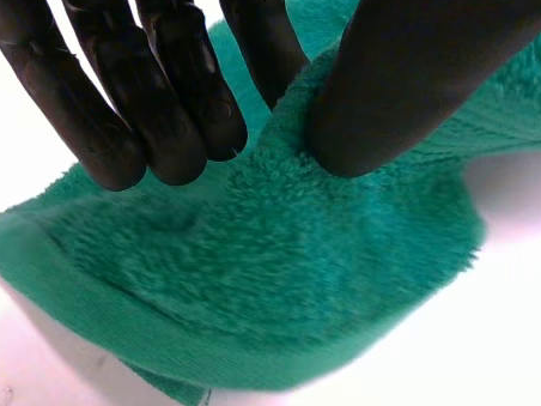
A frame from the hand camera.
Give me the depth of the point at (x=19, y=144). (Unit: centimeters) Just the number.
26.8

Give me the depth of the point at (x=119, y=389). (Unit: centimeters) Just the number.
19.1

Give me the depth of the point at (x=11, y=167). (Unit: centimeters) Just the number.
25.9

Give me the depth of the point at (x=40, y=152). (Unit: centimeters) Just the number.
26.4

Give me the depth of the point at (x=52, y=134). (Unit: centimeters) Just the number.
27.2

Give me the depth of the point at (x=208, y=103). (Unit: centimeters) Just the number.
12.8

